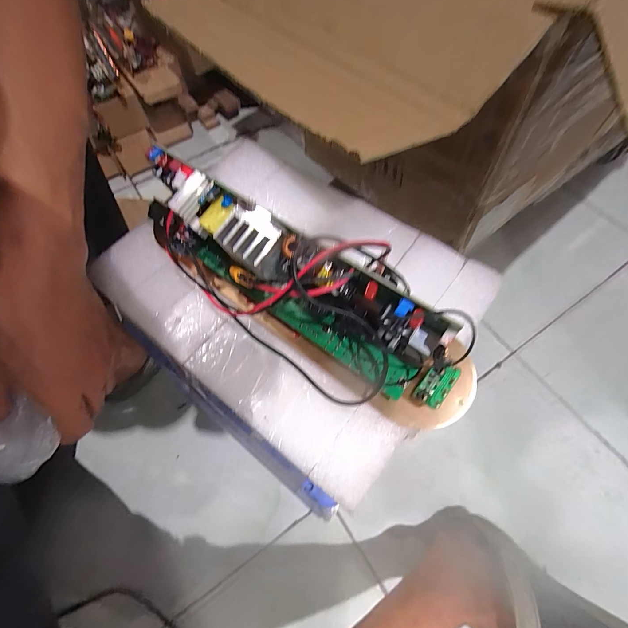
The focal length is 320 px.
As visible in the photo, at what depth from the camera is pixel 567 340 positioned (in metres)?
0.579

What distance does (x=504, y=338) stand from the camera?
22.95 inches

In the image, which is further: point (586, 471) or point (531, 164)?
point (586, 471)

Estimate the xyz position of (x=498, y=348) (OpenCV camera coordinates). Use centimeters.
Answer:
(32.4, 6.3, 57.6)

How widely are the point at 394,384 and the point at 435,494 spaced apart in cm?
37.6

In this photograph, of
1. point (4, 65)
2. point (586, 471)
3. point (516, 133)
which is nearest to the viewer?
point (4, 65)

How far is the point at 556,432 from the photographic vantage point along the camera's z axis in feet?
1.679

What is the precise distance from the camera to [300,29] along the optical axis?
1.155 ft

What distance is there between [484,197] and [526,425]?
14.20 inches

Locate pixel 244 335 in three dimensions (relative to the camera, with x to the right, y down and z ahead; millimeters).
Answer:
(-55, 17, 251)

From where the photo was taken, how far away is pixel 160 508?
476 mm

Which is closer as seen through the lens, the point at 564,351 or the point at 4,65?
the point at 4,65

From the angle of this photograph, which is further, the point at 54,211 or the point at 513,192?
the point at 513,192

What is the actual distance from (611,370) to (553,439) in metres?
0.170

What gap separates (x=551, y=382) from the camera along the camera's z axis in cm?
54.9

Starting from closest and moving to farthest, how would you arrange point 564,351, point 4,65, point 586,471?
point 4,65, point 586,471, point 564,351

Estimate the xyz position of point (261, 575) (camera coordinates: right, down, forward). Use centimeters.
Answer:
(-7.3, 36.3, 44.1)

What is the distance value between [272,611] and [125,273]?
0.467 metres

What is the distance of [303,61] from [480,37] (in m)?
0.188

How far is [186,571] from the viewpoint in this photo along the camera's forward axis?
1.437 ft

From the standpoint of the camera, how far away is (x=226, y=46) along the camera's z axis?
1.580 ft

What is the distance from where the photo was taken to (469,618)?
318mm

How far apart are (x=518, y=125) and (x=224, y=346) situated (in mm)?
363
